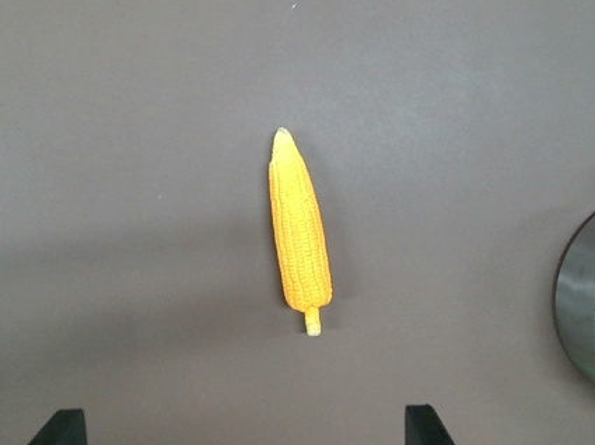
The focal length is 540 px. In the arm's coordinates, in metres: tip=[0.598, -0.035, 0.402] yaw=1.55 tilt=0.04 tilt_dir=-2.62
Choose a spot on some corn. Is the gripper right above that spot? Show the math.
Corn: pixel (300, 241)
Spot straight below the gripper: (277, 247)
Error right in the image ≈ 0.022 m
Error up in the image ≈ 0.007 m
Image right, in the arm's axes = (cos(yaw), sin(yaw)) = (cos(1.55), sin(1.55)) = (0.021, 1.000)
Image up, in the arm's axes = (-sin(yaw), cos(yaw)) = (-1.000, 0.021)
Move = error right · image right + error up · image up = 0.022 · (0.021, 1.000) + 0.007 · (-1.000, 0.021) = (-0.007, 0.022) m
New position = tip + move = (0.598, -0.035) + (-0.007, 0.022) = (0.591, -0.013) m
Length of the move = √((-0.007)² + 0.022²) = 0.023 m
Lined up (within 0.02 m)? 0.023 ≥ 0.02, so no
